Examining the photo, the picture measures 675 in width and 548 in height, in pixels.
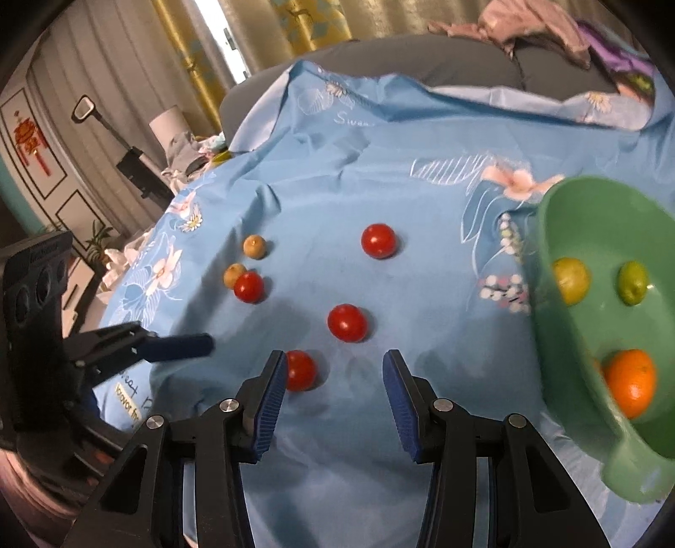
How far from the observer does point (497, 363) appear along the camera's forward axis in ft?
0.385

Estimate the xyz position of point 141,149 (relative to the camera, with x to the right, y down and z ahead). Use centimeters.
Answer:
(-117.4, -84.6, 106.4)

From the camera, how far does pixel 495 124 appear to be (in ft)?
1.085

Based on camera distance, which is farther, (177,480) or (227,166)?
(227,166)

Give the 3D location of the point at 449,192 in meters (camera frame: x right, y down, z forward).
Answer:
(0.118, -0.101, 0.239)

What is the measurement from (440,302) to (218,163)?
0.728 metres

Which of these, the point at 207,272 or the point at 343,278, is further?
the point at 207,272

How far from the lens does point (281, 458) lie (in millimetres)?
127

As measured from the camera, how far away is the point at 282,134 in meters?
0.487

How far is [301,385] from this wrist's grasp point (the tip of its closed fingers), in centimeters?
4.6

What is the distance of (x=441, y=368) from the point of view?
0.146 m

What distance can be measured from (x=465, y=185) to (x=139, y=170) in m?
1.433

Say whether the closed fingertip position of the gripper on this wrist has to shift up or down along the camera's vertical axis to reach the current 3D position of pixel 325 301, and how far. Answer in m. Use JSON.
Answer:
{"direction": "up", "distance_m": 0.026}

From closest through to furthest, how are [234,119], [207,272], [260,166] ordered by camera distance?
[207,272], [260,166], [234,119]

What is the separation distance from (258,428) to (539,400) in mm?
126

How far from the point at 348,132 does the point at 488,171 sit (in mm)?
276

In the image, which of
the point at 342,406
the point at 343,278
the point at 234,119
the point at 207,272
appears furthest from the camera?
the point at 234,119

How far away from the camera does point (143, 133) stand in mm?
974

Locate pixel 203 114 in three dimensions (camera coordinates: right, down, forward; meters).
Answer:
(-0.648, -0.849, 0.931)

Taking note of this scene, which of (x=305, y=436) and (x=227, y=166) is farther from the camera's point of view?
(x=227, y=166)

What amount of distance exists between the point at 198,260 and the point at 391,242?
25.2 cm

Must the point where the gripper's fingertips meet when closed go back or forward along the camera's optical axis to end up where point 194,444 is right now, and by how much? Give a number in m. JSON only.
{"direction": "back", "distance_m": 0.069}

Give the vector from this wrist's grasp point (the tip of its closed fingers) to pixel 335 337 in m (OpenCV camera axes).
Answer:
(-0.002, -0.001, 0.061)

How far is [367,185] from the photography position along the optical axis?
27.8 centimetres

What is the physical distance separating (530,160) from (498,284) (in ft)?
0.793

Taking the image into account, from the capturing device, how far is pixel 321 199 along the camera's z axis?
0.304m

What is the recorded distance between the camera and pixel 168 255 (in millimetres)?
353
